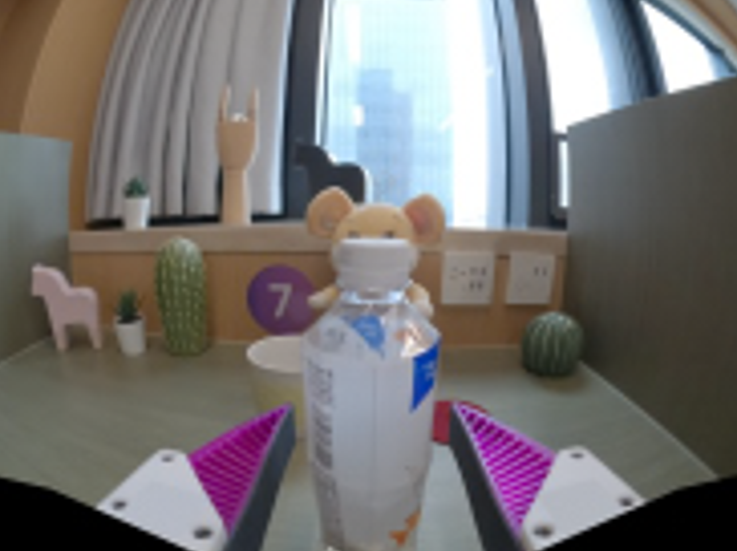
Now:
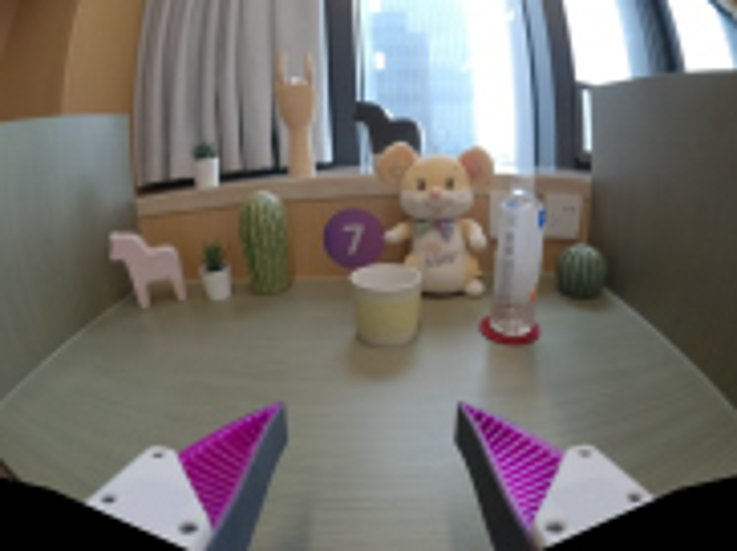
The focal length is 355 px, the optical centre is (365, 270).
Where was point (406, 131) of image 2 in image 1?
[351, 178]
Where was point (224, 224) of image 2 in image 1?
[144, 271]
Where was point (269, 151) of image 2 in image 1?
[212, 198]
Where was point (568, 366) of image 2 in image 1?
hidden
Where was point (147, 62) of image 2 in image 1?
[109, 90]
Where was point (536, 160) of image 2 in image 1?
[507, 219]
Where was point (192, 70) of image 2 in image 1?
[147, 103]
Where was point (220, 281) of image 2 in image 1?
[133, 334]
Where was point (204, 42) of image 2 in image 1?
[162, 74]
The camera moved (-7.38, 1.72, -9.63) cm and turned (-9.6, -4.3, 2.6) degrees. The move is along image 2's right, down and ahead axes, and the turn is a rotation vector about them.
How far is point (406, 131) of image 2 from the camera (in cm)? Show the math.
In image 1: (351, 178)
Lens distortion: too large to triangulate
Estimated depth ≈ 65.9 cm
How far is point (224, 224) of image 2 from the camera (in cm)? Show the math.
In image 1: (144, 271)
Lens distortion: too large to triangulate
Estimated depth ≈ 69.3 cm
